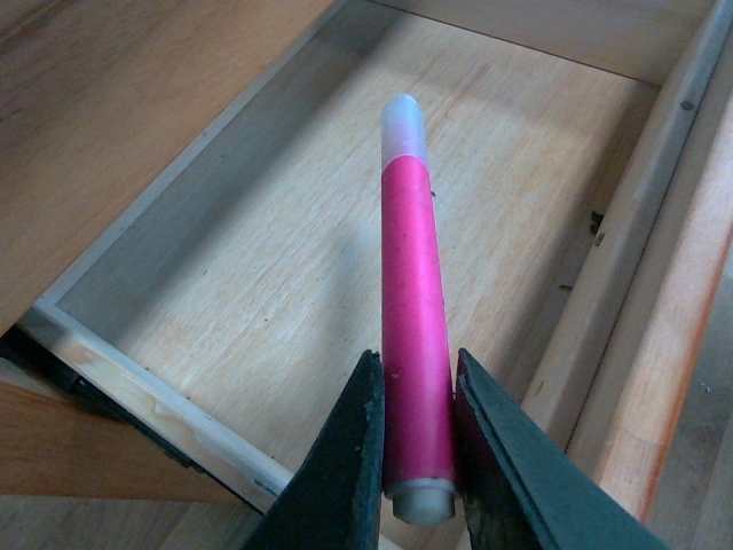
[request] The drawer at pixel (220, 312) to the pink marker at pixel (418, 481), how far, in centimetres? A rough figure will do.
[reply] about 20 cm
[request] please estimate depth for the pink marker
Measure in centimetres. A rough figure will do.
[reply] about 8 cm
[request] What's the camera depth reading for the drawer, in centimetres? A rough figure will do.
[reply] about 26 cm
